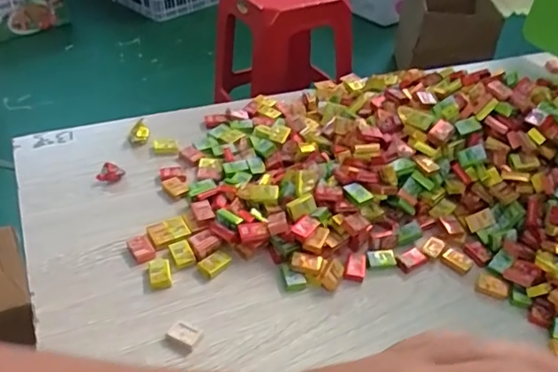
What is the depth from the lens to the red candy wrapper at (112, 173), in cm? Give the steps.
Edges: (103, 164), (123, 177)
Actual size across the view ≈ 2.4 cm
Size in pixels = sqrt((123 - 103)^2 + (177 - 164)^2) = 24 px
Focal length ≈ 520 px
Distance = focal length * actual size / size in pixels = 520 * 2.4 / 24 = 52.0 cm
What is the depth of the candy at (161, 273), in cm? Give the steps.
Edges: (159, 258), (159, 289)
Actual size across the view ≈ 2.7 cm
Size in pixels = 289 - 258 = 31 px
Distance = focal length * actual size / size in pixels = 520 * 2.7 / 31 = 45.3 cm
